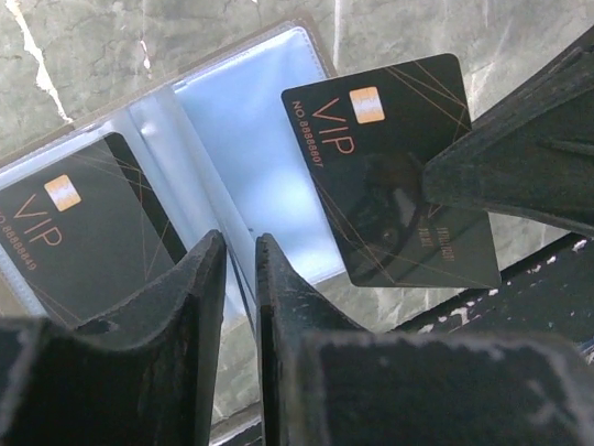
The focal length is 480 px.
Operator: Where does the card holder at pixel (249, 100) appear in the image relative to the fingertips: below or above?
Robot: above
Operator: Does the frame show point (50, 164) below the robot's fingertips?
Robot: no
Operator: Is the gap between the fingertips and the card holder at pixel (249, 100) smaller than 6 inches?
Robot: yes
